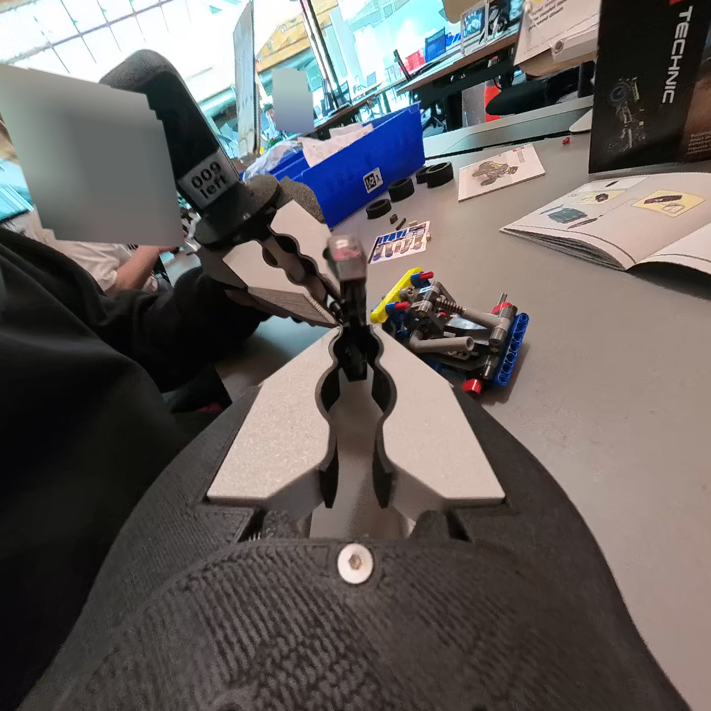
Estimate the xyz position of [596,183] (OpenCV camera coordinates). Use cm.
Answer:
(24.4, -17.5, 30.3)

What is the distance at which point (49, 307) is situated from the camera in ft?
0.780

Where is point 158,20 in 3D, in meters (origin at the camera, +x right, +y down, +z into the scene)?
(-2.816, -4.788, 4.259)

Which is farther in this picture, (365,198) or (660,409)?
(365,198)

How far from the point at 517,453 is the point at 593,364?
5.61 inches

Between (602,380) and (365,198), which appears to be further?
(365,198)

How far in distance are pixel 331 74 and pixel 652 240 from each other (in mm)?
5187

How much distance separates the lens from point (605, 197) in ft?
0.872

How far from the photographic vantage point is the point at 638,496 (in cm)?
12.6

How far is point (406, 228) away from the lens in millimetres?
421

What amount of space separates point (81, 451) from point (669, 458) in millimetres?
306

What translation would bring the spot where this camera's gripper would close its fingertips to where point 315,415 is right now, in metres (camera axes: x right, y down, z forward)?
(-0.011, 0.031, -0.069)

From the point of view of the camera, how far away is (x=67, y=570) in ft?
0.444

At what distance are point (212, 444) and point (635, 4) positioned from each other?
16.56 inches

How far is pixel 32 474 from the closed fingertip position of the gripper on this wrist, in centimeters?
18.4

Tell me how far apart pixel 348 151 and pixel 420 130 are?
170 millimetres

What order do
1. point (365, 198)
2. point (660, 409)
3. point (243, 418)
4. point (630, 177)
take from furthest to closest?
point (365, 198), point (630, 177), point (660, 409), point (243, 418)

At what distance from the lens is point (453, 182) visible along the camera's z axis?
0.483 meters

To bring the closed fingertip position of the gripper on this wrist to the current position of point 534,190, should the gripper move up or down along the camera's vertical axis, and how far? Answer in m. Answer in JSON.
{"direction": "up", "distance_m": 0.180}

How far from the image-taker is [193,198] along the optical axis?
0.218 m

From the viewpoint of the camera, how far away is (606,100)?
278 millimetres

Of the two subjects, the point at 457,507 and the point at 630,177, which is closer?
the point at 457,507

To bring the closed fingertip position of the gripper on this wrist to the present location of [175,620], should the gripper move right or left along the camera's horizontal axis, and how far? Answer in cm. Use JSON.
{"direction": "left", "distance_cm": 2.6}

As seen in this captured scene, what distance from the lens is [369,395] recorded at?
8.91 inches

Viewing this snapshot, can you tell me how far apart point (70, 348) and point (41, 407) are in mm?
58

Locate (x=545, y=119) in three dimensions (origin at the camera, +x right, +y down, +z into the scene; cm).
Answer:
(33.4, -41.6, 52.5)

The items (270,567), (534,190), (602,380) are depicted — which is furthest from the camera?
(534,190)
